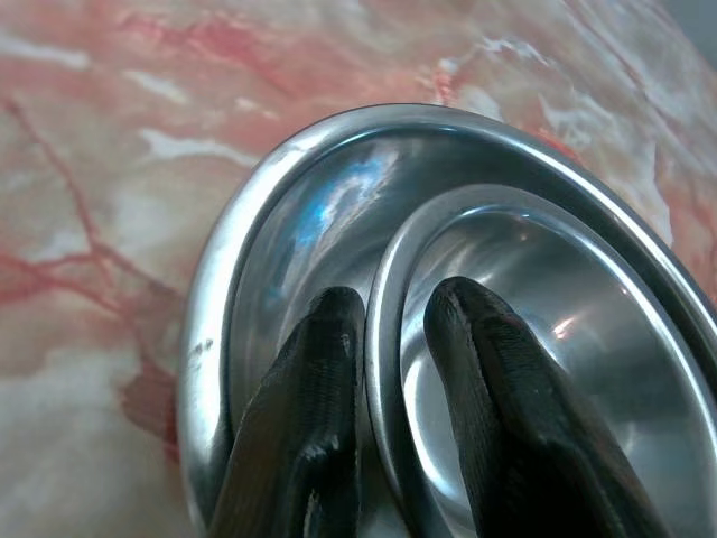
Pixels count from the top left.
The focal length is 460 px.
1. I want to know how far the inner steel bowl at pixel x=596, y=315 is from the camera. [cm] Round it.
16
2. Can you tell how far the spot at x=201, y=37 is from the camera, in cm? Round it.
19
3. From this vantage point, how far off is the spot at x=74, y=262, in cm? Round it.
13
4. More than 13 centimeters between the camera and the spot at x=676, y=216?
Yes
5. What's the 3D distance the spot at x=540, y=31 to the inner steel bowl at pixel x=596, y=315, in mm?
276
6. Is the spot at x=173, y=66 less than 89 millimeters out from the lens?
No
